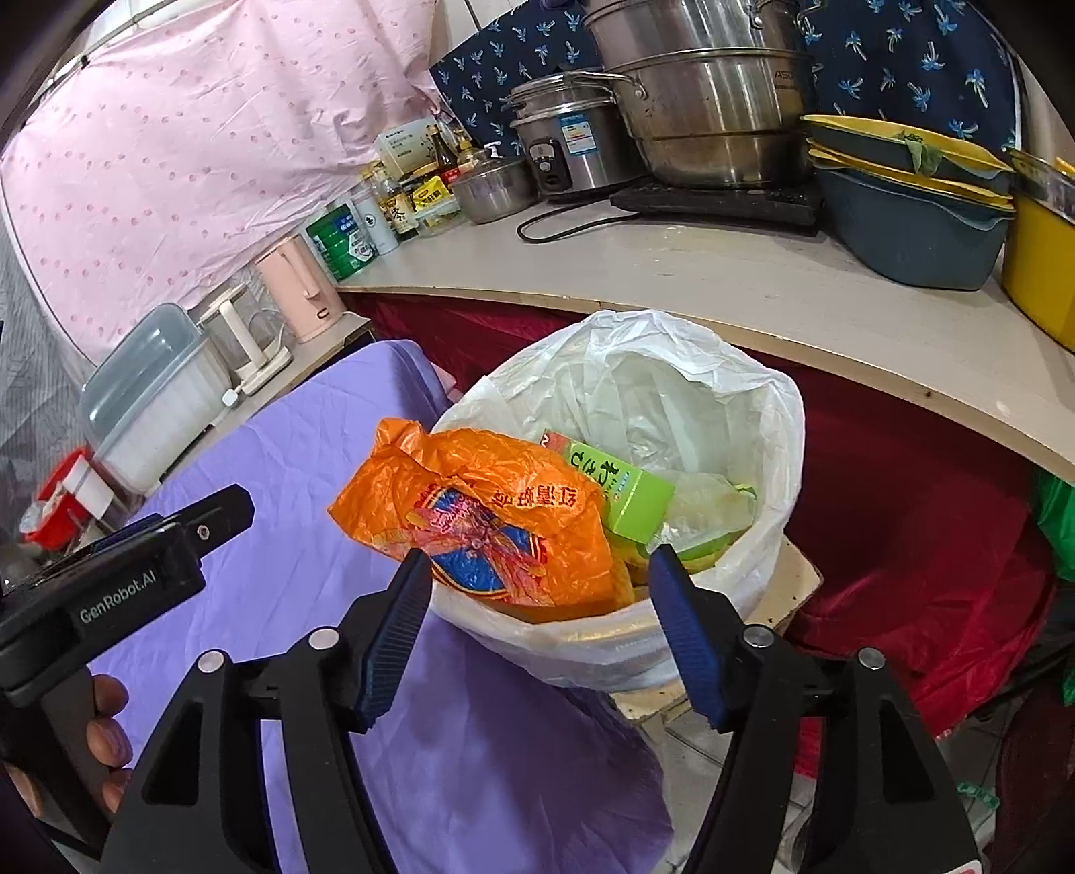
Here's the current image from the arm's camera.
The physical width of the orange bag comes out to 88 mm.
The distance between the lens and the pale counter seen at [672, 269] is 358 mm.
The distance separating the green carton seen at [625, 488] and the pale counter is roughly 246 mm.
